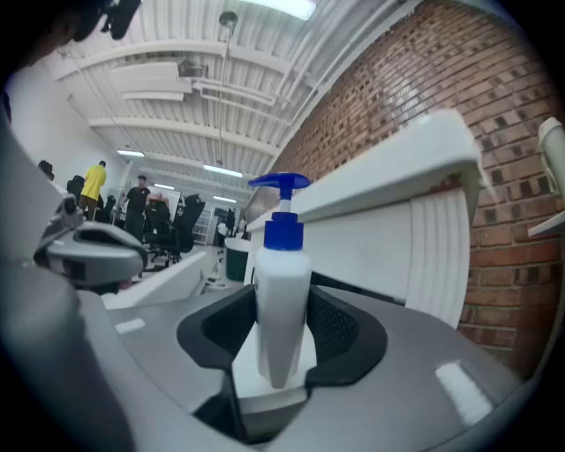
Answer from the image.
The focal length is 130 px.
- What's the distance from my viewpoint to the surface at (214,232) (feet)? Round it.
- I'd estimate 13 ft.
